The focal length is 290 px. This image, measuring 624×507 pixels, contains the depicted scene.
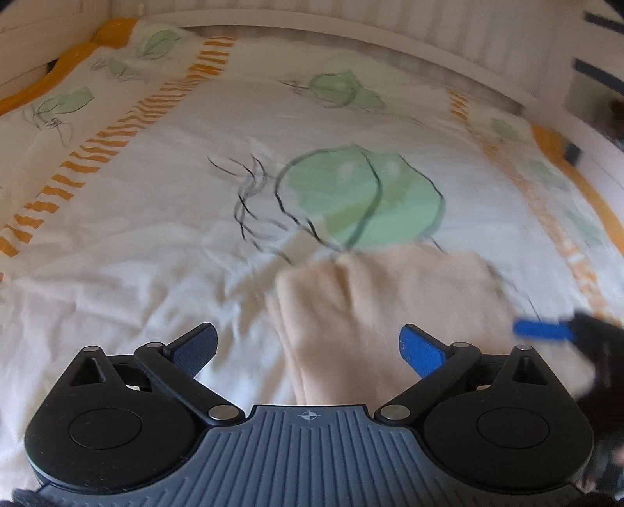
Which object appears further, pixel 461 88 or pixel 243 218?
pixel 461 88

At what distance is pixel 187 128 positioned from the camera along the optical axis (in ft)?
1.381

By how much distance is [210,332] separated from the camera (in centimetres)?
12.1

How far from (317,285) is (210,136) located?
33.1 centimetres

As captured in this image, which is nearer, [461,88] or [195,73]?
[195,73]

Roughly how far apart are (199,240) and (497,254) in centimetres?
34.6

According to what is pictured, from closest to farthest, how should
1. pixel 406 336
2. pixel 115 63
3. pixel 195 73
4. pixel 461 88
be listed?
pixel 406 336 → pixel 115 63 → pixel 195 73 → pixel 461 88

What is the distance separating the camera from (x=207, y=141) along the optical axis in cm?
40.0

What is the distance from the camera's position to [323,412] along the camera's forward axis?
0.062 metres

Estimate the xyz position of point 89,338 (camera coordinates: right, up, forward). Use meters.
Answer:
(-0.164, -0.059, 0.166)

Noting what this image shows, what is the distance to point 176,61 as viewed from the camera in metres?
0.643

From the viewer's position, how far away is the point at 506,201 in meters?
0.435

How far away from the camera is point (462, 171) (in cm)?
47.8

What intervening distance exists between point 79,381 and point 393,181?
39.8 centimetres

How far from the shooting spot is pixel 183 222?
27.0 centimetres

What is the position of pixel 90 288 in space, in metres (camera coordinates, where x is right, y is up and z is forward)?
(-0.185, -0.024, 0.195)

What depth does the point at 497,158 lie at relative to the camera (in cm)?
62.8

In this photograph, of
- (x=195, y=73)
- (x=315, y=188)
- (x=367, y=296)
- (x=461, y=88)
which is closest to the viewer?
(x=367, y=296)

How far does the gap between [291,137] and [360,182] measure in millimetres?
162

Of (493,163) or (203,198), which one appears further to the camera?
(493,163)

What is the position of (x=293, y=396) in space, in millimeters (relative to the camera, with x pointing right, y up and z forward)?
(-10, -89, 176)

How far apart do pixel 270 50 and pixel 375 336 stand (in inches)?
33.79

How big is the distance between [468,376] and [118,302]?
0.233 metres
